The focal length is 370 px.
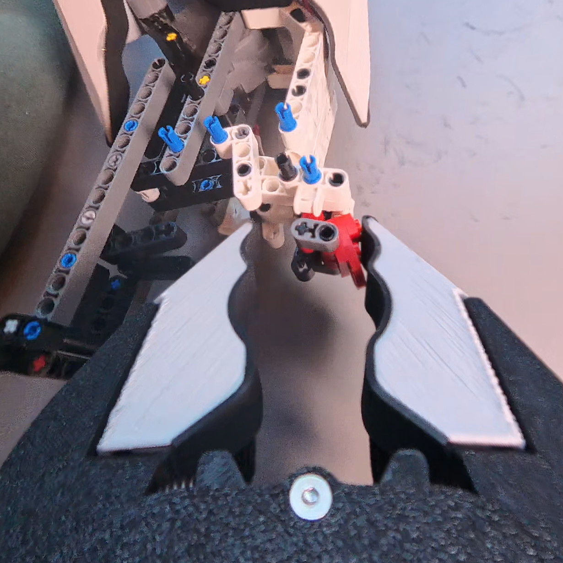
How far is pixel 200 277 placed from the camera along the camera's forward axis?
104 millimetres

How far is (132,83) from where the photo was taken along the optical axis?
0.745 feet

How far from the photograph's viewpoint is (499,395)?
0.068m

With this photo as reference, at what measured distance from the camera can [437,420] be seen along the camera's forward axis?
65mm

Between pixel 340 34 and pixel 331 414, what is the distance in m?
0.155

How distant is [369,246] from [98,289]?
0.311 feet

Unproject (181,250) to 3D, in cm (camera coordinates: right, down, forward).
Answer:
(-5.1, -1.7, 19.6)

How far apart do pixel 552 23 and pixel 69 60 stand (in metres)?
0.281

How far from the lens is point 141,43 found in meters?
0.233

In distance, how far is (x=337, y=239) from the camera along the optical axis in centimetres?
11.3

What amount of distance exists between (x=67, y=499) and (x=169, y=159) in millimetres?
105

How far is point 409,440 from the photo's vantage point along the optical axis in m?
0.068

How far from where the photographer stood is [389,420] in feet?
0.233

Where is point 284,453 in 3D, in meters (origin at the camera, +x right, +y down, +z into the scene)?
(0.002, 0.074, 0.165)

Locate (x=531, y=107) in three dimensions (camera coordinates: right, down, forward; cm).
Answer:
(13.1, -9.2, 17.7)

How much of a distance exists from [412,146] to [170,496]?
185 millimetres

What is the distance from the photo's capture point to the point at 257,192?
4.83 inches

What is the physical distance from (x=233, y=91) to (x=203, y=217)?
0.064 meters
